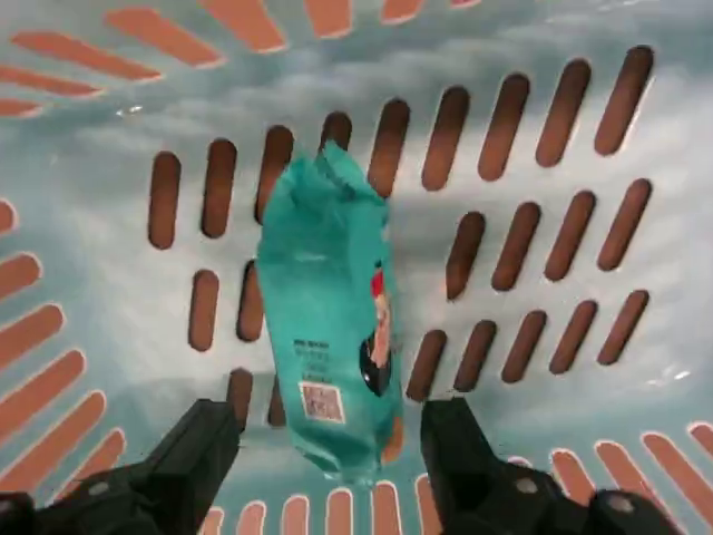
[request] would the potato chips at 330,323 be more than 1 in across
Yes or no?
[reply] yes
